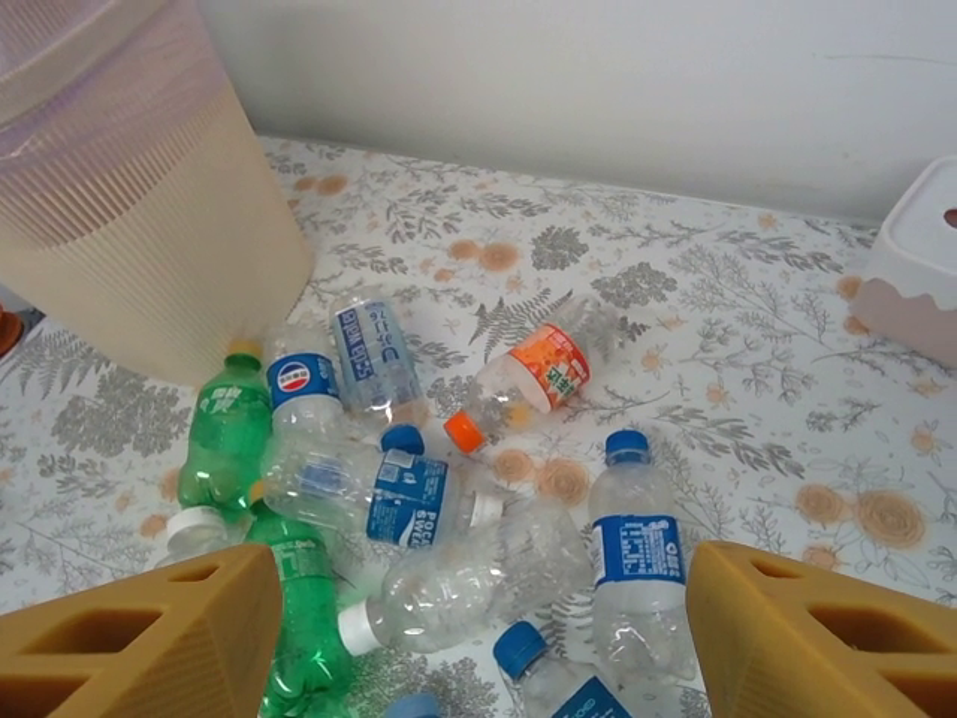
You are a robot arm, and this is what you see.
Query: In this photo, which edge of the blue-labelled bottle at x=302, y=382 faces toward the orange-labelled bottle at x=542, y=367: left or right?
Result: Right.
Query: To centre the blue-capped bottle at x=636, y=546, which direction would be productive to pan, right or left?
Result: Right.
Query: Scanning the gripper left-to-right across the camera view, does it line up with the blue-capped bottle at x=636, y=546 before or after crossing where it is now?
Result: After.
Query: With pixel rows counted downward from the top edge, which has the smaller row number, the blue-capped bottle at x=636, y=546 or the orange-labelled bottle at x=542, y=367?
Result: The orange-labelled bottle.
Query: If you tore the picture into two strips with a vertical tear separating the orange-labelled bottle at x=542, y=367 from the green bottle at x=226, y=434, which strip would the orange-labelled bottle at x=542, y=367 be on, the left or right strip?
Result: Right.
